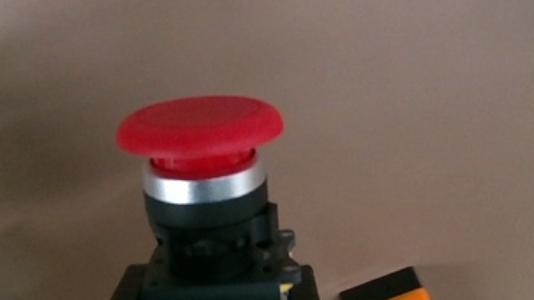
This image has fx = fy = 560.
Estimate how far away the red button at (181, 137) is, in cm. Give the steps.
True size ≈ 3.6 cm
Edge pixels: (117, 137), (274, 137)
Size in the image = 274 − 117 = 157 px
Depth = focal length × true size / size in the image = 560 × 3.6 / 157 = 12.8 cm
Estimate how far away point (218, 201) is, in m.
0.12
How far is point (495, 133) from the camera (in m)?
0.45
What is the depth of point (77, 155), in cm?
45.8
